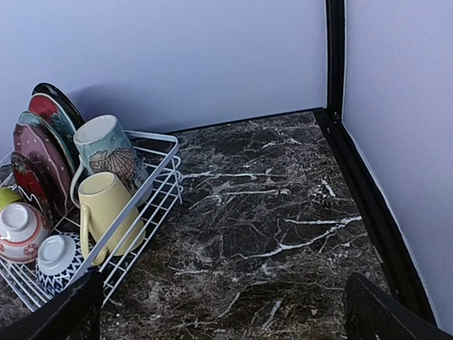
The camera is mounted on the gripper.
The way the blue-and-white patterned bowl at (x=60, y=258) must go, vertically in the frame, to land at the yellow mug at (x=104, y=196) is up.
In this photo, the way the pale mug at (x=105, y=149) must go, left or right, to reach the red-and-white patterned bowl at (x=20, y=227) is left.
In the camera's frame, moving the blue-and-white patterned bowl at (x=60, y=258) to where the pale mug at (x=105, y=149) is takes 0.053 meters right, 0.146 meters up and 0.058 meters forward.
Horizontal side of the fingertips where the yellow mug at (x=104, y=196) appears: left
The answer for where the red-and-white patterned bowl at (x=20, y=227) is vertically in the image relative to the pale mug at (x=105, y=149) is down.
